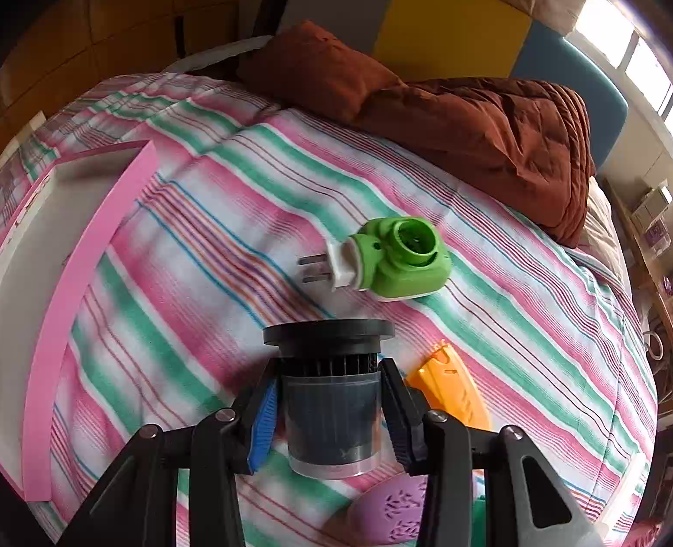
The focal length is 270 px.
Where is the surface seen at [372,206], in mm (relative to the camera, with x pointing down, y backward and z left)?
(-53, -205, -29)

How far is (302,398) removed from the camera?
92 mm

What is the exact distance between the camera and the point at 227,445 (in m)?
0.063

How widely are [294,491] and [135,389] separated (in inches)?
4.08

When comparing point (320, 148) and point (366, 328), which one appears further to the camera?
point (320, 148)

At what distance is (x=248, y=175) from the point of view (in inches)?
7.78

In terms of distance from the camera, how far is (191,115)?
0.810 feet

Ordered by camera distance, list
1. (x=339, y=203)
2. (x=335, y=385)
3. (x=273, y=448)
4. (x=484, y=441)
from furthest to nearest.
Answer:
1. (x=339, y=203)
2. (x=273, y=448)
3. (x=335, y=385)
4. (x=484, y=441)

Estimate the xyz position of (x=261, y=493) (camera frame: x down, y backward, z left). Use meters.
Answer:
(0.111, -0.097, 0.038)

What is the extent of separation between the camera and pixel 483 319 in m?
0.174

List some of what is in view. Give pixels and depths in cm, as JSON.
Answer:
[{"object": "orange clip", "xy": [449, 390], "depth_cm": 12.2}, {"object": "green plug-in", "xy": [397, 262], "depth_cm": 14.2}, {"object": "purple soap case", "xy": [393, 511], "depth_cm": 8.4}, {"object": "dark cup", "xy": [330, 407], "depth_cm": 8.8}]

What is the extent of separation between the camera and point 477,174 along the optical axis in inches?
9.28

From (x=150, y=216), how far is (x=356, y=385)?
18.1 cm

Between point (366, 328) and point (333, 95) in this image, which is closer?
point (366, 328)

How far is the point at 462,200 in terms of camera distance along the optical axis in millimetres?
233

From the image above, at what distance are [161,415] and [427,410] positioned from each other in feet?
0.432

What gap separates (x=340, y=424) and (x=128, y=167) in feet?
0.733

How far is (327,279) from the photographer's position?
0.500 ft
